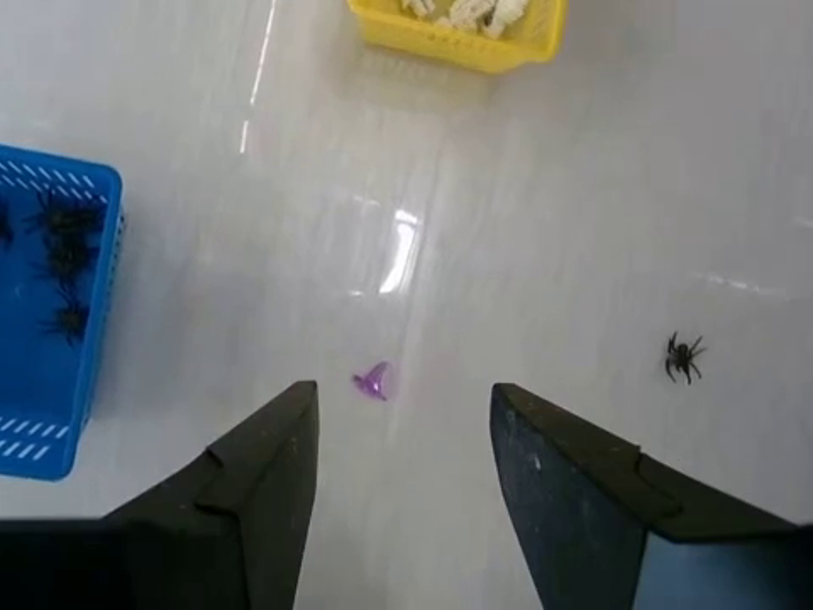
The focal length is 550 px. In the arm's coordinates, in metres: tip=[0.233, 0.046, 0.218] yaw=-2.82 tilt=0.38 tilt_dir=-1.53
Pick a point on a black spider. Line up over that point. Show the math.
Black spider: at (683, 354)
Spot straight below the gripper: (334, 350)
Gap right in the picture ~ 0.232 m
Gap up in the picture ~ -0.007 m
Picture right, in the arm's axes = (cos(yaw), sin(yaw)) = (cos(-2.82), sin(-2.82)) = (-0.949, -0.316)
Picture up, in the arm's axes = (-sin(yaw), cos(yaw)) = (0.316, -0.949)
Move = gap right * picture right + gap up * picture up = 0.232 * (-0.949, -0.316) + (-0.007) * (0.316, -0.949) = (-0.222, -0.067) m
Goal = tip + move = (0.233, 0.046) + (-0.222, -0.067) = (0.011, -0.021) m
Length of the move = sqrt((-0.222)**2 + (-0.067)**2) = 0.232 m
Already lined up (within 0.02 m)? 0.232 >= 0.02, so no
